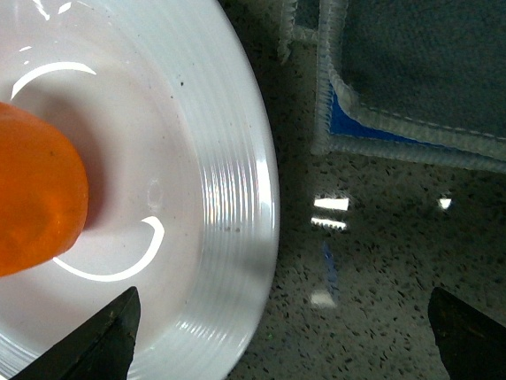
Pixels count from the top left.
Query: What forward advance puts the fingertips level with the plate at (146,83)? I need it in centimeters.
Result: 6.6cm
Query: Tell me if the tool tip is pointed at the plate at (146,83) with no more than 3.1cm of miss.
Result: Nope
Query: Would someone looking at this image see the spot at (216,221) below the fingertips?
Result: Nope
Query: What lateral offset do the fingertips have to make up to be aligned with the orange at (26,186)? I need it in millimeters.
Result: Left by 86mm
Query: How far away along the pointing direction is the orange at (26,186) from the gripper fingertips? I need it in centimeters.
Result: 3.6cm
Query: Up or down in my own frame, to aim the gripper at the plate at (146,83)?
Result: Up
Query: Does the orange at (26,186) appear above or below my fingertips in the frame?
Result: Above
